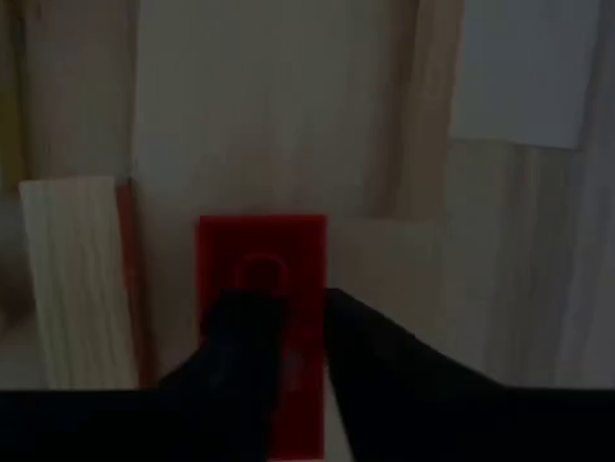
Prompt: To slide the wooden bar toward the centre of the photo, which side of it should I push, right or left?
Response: left

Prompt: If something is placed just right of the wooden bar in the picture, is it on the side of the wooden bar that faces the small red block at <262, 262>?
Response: yes

